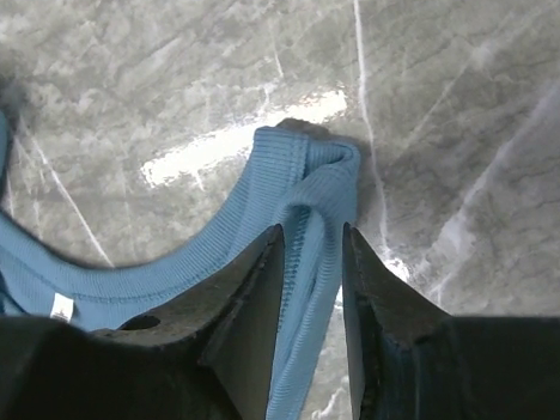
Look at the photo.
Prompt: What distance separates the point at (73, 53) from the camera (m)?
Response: 0.20 meters

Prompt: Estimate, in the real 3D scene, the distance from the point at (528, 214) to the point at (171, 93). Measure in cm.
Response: 15 centimeters

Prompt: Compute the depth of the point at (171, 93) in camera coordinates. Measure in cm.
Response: 19 centimeters

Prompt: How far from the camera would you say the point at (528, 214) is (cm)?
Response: 16 centimeters

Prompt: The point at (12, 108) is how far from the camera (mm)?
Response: 221 millimeters

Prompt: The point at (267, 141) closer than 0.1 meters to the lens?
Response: no

